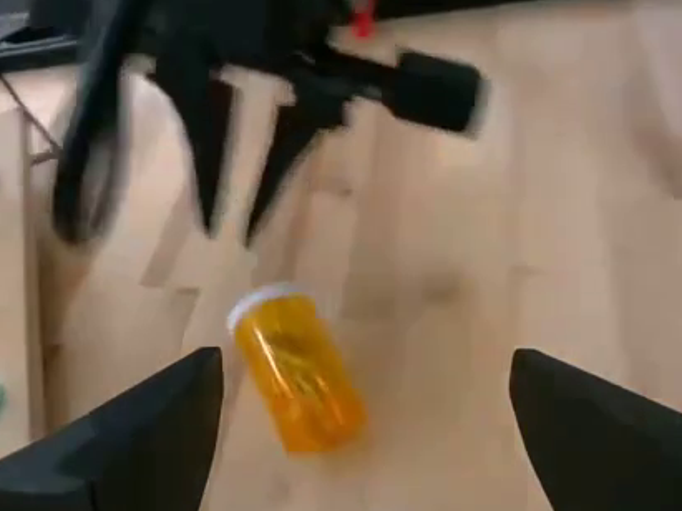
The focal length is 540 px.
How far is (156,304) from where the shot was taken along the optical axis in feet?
1.035

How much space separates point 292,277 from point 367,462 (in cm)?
11.5

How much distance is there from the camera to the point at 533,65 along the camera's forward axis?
1.252 feet

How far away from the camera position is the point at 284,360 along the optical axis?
22.8 cm

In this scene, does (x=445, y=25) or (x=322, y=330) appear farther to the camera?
(x=445, y=25)

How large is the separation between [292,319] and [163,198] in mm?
186

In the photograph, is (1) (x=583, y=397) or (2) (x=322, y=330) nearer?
(1) (x=583, y=397)

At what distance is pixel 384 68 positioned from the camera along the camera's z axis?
0.761ft

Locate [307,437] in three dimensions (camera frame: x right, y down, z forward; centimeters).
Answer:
(-1.4, 7.5, 21.7)

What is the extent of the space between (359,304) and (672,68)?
0.838 ft

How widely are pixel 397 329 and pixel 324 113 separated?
0.113 m

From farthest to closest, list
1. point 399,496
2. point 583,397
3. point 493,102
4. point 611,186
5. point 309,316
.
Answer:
point 493,102 → point 611,186 → point 309,316 → point 399,496 → point 583,397

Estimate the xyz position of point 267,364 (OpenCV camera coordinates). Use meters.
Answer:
(-0.032, 0.047, 0.229)

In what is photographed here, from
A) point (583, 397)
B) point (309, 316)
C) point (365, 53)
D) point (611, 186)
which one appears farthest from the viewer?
point (365, 53)

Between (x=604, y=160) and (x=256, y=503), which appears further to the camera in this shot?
(x=604, y=160)

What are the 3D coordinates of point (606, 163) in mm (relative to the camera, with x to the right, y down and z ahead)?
(151, -52, 313)

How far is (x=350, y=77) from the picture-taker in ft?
0.740

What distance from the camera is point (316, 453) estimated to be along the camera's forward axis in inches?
9.42

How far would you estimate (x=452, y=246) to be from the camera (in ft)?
0.977

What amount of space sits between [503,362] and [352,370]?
0.071 meters

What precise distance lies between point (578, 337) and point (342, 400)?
0.114 metres

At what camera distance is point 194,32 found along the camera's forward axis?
20.9 centimetres

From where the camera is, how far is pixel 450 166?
1.107 feet
